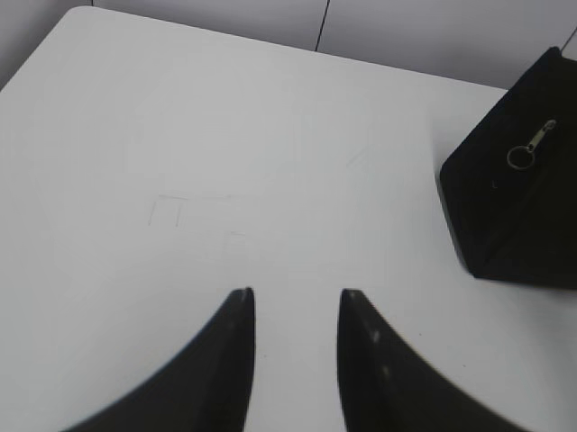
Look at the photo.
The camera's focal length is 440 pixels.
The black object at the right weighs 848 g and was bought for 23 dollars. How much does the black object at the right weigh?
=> 848 g
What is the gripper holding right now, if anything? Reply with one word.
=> Nothing
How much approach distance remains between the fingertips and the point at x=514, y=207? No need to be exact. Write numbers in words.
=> two hundred twenty-seven millimetres
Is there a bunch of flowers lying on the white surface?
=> No, there isn't.
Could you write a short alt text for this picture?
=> Two dark gripper fingers point over a mostly bare white surface with a black object at the right edge.
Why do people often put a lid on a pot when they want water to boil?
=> A lid traps heat and steam, so the water boils sooner.
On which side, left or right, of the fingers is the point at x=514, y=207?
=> right
